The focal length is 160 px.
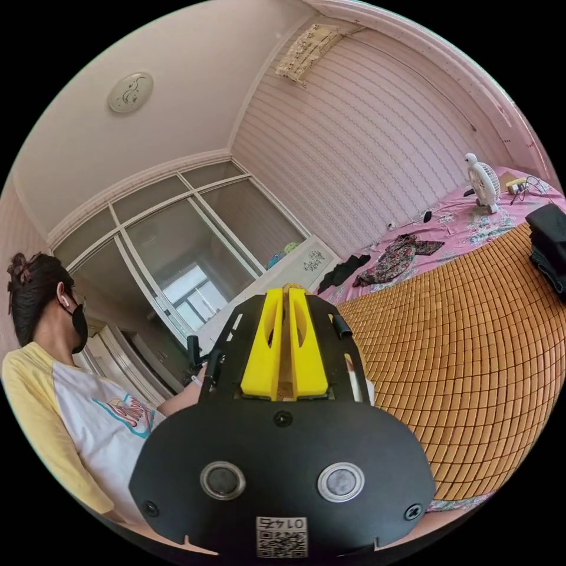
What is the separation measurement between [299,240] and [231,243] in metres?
0.878

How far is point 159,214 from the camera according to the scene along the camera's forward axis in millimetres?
1300

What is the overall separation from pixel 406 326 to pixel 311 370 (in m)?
0.597

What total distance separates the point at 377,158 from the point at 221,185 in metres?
1.712

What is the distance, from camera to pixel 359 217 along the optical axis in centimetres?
154.8

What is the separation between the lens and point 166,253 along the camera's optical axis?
127.2 cm

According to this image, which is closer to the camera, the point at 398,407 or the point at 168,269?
the point at 398,407

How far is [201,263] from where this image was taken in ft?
4.638

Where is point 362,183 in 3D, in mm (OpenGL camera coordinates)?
(749, 1014, -1293)

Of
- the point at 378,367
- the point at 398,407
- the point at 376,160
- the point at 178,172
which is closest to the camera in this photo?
the point at 398,407

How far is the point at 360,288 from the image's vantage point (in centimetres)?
100.4

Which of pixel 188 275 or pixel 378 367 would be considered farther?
pixel 188 275

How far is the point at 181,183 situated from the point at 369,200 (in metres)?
2.048

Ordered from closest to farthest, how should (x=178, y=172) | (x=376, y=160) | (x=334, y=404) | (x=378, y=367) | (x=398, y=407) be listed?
(x=334, y=404) → (x=398, y=407) → (x=378, y=367) → (x=376, y=160) → (x=178, y=172)

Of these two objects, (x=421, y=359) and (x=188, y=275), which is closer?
(x=421, y=359)

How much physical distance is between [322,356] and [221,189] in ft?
7.180

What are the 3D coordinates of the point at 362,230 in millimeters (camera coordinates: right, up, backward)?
(844, 635, -1609)

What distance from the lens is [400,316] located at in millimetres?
542

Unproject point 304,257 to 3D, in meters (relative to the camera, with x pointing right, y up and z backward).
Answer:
(0.213, 0.337, -1.766)

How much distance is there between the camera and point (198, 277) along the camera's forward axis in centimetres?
137.0

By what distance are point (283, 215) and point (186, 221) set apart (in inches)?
46.92

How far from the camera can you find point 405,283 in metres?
0.658

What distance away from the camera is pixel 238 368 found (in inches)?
2.54
